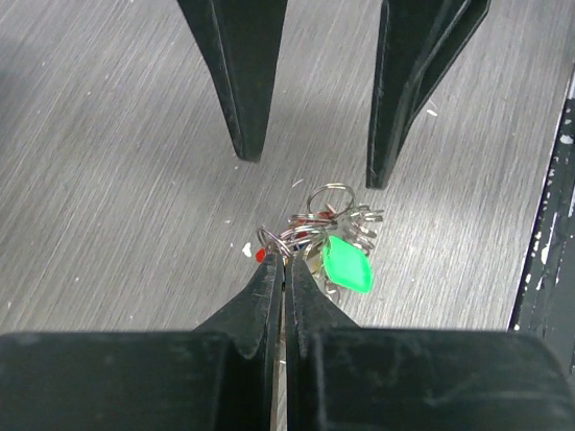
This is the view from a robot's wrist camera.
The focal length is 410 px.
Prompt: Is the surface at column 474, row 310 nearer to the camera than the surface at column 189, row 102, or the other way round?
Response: the surface at column 474, row 310

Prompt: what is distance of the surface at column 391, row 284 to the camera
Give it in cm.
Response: 29.4 cm

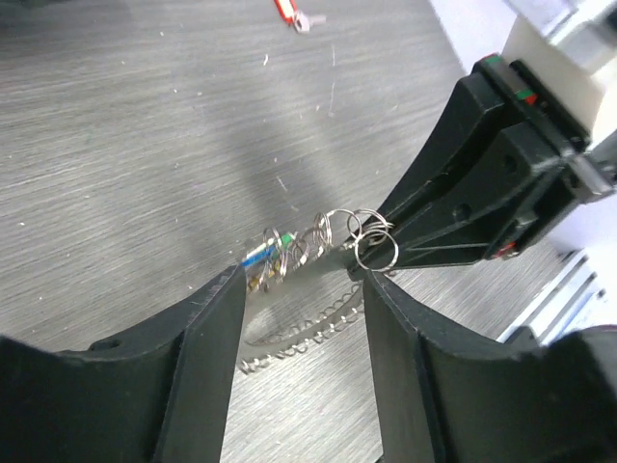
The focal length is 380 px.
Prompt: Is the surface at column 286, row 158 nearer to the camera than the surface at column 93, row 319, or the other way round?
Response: the surface at column 93, row 319

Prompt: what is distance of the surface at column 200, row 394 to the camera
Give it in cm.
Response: 8.7 cm

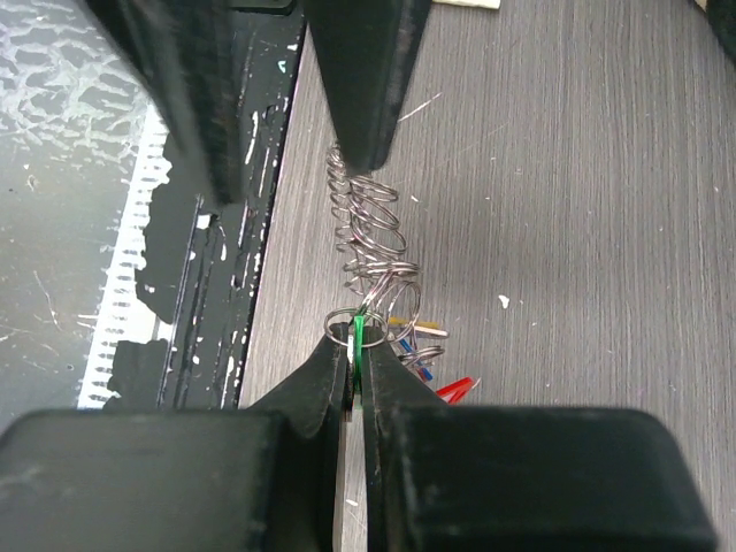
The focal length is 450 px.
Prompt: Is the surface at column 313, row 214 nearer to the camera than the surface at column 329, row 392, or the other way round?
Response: the surface at column 329, row 392

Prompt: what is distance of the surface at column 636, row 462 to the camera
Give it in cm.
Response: 3.2 cm

